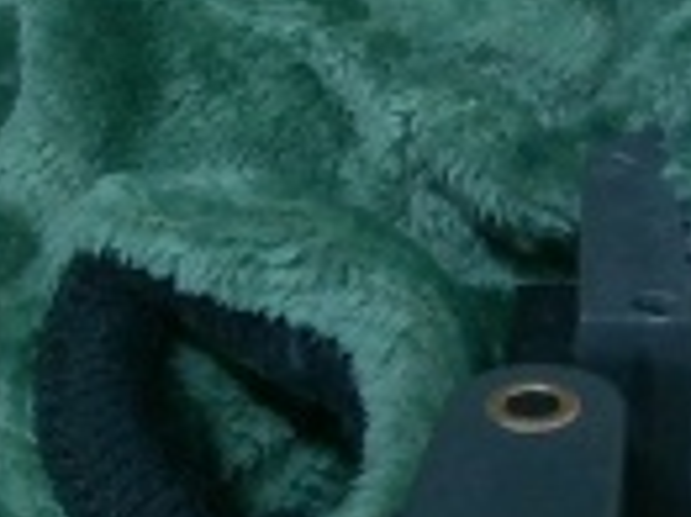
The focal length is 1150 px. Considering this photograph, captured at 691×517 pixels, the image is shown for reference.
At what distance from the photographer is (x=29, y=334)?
0.104 metres

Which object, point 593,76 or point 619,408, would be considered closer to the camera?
point 619,408

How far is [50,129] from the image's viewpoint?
0.366 feet

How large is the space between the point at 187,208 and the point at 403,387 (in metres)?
0.025

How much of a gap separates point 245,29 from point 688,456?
6.3cm

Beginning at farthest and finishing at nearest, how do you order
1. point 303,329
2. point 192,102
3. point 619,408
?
point 192,102 → point 303,329 → point 619,408

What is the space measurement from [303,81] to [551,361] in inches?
1.67

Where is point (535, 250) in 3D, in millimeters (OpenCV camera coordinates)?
(15, -1, 93)

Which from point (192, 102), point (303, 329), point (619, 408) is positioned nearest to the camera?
point (619, 408)

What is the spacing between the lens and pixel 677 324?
7.2 centimetres

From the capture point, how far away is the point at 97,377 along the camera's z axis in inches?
3.89

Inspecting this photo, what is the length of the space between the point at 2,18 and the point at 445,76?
0.175ft

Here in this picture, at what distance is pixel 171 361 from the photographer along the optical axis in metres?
0.101

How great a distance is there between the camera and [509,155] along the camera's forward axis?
0.095m

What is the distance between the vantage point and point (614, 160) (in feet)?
0.293

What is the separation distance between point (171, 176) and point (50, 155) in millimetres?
12

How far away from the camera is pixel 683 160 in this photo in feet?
0.288

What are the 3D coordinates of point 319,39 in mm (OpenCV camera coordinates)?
(-2, -21, 111)

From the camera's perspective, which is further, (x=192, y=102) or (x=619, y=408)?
(x=192, y=102)

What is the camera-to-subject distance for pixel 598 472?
6.3cm

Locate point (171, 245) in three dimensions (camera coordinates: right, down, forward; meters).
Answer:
(-0.013, -0.001, 0.097)

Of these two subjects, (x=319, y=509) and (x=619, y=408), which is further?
(x=319, y=509)

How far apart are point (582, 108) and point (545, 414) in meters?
0.037
